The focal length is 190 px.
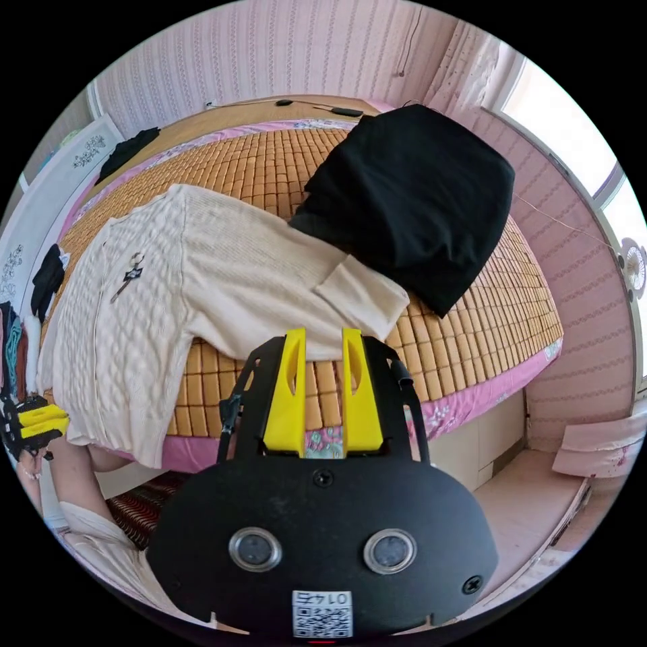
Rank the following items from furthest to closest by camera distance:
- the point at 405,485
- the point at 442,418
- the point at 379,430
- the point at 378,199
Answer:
the point at 442,418, the point at 378,199, the point at 379,430, the point at 405,485

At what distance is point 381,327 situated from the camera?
0.210 m

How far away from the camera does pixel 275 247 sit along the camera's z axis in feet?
0.795

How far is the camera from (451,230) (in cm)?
18.7

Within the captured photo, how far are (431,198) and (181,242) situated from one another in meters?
0.374

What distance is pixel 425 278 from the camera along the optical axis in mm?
217

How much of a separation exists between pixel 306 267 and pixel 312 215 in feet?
0.269

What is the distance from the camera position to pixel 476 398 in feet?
0.720

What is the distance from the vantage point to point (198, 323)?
0.621ft

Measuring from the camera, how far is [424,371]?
0.220 meters

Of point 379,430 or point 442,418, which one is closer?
point 379,430

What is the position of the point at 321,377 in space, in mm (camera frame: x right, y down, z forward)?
(-2, 55, 211)

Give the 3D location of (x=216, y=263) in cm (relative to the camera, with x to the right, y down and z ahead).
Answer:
(-14.7, -9.0, 22.7)

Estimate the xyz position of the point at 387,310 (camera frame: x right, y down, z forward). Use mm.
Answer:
(76, -23, 216)

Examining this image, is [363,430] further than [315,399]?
No

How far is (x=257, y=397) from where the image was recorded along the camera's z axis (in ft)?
0.241

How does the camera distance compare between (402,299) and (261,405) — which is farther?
(402,299)

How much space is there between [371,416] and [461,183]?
11.93 inches

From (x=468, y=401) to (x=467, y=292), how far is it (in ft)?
0.580

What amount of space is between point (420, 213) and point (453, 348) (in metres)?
0.186

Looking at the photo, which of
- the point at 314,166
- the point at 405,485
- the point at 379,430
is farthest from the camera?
the point at 314,166

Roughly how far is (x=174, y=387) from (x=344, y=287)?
235 millimetres

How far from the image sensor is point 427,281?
0.219 metres
